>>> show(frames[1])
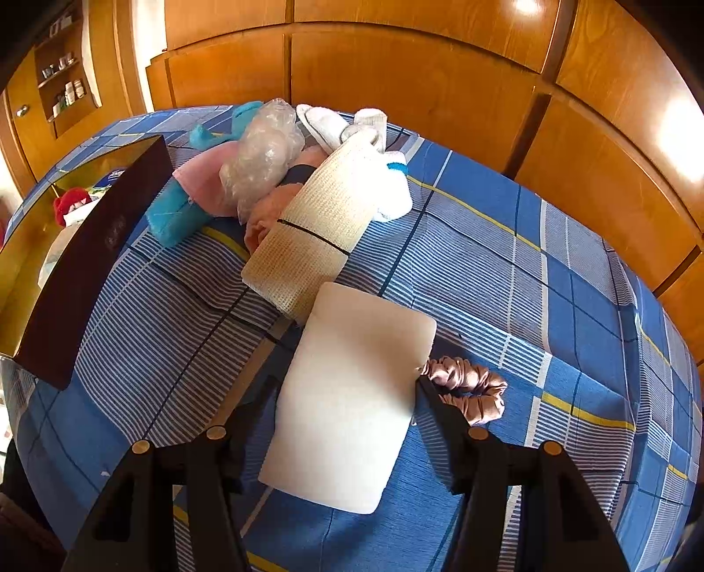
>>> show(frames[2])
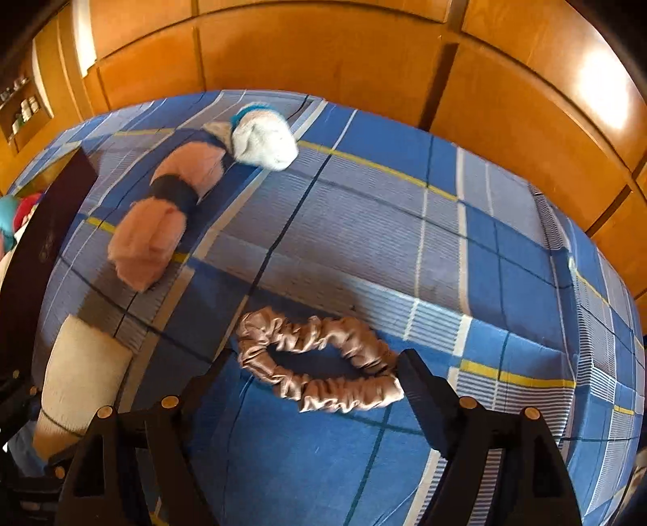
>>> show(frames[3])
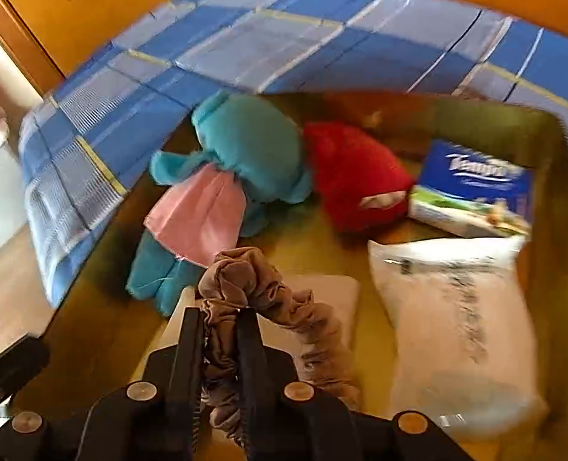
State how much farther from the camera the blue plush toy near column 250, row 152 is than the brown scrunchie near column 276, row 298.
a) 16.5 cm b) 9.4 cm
b
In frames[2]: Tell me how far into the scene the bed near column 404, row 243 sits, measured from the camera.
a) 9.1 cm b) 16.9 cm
b
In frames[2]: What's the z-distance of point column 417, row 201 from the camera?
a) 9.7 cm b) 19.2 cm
b
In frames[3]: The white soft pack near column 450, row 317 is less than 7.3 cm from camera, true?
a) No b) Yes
a
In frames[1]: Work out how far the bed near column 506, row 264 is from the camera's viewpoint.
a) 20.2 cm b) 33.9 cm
a
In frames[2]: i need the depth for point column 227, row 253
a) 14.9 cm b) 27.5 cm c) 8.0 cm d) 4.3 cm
a
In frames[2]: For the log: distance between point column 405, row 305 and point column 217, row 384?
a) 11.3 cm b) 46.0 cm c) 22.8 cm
a
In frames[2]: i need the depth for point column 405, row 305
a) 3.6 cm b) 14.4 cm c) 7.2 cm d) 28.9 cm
b
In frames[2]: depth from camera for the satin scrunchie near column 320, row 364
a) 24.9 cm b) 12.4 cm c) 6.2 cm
b
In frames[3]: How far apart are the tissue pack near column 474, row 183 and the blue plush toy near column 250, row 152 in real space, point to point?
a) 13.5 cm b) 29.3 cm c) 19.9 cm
a
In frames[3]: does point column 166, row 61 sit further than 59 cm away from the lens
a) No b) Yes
a
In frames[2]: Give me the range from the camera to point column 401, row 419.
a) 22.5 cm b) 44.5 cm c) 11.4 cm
c
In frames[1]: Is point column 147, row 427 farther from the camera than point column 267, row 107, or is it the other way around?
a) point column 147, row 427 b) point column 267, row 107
b
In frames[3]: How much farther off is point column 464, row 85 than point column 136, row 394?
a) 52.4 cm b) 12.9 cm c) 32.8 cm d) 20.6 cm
d
